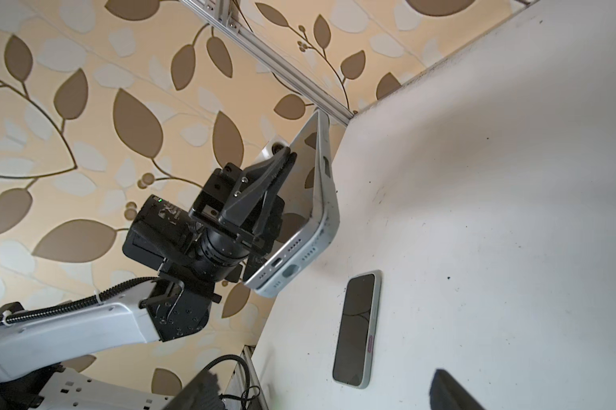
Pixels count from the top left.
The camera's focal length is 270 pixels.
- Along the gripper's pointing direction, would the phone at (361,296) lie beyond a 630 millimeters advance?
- No
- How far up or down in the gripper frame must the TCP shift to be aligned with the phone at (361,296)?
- Down 178 millimeters
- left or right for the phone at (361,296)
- Right
